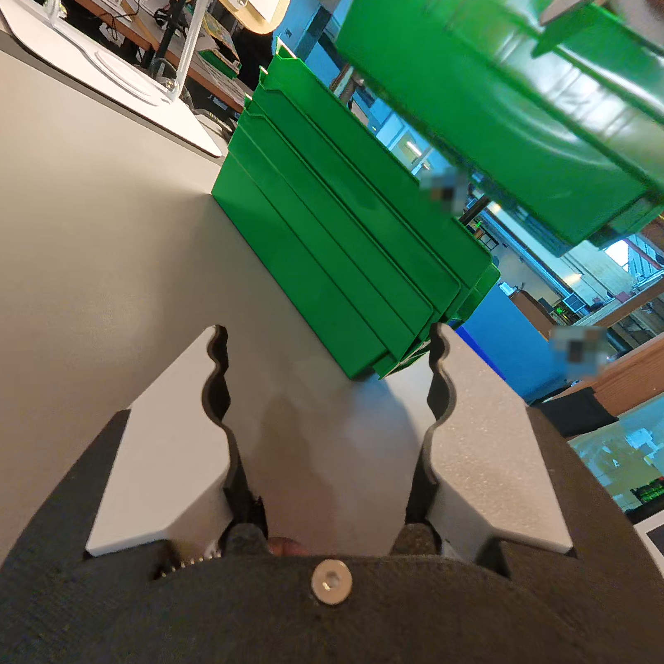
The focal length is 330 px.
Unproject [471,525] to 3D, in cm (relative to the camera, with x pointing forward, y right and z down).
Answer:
(6.0, 2.6, 3.7)

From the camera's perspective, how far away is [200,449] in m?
0.07

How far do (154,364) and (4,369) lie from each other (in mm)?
58

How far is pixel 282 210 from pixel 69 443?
25.9 cm

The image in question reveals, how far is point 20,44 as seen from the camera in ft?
1.06

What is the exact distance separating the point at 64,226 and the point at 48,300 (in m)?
0.07

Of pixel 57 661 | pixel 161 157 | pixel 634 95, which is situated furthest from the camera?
pixel 161 157

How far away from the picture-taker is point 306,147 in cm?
30.5

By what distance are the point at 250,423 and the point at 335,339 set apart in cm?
13.8

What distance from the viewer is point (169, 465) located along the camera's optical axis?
70 millimetres

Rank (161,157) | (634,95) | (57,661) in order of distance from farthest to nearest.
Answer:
(161,157), (634,95), (57,661)

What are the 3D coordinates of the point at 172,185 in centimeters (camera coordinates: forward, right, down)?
(33.7, -15.6, -14.2)

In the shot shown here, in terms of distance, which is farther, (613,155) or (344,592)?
(613,155)

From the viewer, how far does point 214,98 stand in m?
1.73

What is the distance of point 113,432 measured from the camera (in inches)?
3.10

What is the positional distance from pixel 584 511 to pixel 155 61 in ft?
6.08

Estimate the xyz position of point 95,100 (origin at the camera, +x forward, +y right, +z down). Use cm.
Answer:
(34.9, -23.5, -22.8)

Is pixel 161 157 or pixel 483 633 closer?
pixel 483 633

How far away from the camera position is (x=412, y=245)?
263 millimetres

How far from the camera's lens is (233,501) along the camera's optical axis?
69 millimetres

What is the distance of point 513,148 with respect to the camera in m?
0.24

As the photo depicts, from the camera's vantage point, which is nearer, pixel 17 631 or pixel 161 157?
pixel 17 631

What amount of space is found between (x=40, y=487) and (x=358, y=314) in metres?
0.23
